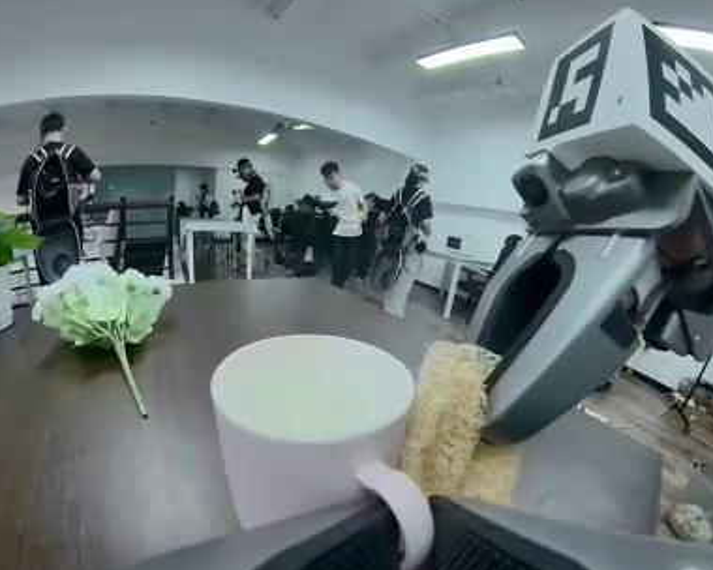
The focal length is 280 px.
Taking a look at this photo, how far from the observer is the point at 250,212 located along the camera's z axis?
369.0 cm

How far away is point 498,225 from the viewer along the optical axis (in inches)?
137.09

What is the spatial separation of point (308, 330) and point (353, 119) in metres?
4.046

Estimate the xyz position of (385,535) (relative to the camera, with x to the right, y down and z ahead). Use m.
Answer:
(0.007, 0.081, 0.070)

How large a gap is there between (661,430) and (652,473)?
8.042 feet

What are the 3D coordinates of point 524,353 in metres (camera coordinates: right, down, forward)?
(0.064, 0.024, 0.094)

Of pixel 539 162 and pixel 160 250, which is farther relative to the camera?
pixel 160 250

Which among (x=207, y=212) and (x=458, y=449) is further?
(x=207, y=212)

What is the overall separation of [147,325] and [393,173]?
15.526 ft

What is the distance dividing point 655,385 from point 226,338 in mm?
3672

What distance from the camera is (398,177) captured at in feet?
14.936

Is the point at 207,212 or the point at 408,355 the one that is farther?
the point at 207,212

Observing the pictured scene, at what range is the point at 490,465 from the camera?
0.315 ft

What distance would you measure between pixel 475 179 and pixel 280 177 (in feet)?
10.562

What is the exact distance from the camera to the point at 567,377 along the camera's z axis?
0.079 metres

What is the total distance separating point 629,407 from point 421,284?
3332 millimetres

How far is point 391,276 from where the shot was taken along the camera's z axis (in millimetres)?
3254

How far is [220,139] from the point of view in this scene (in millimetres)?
4416

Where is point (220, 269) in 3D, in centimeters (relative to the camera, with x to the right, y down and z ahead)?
(-199.3, -28.8, 418.2)

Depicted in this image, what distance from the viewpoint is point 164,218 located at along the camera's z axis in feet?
11.558

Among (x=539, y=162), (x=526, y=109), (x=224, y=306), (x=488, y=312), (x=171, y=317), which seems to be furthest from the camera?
(x=526, y=109)

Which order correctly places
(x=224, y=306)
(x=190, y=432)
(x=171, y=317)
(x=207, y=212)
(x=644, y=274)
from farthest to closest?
(x=207, y=212)
(x=224, y=306)
(x=171, y=317)
(x=190, y=432)
(x=644, y=274)

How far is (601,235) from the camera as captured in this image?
9.1 cm
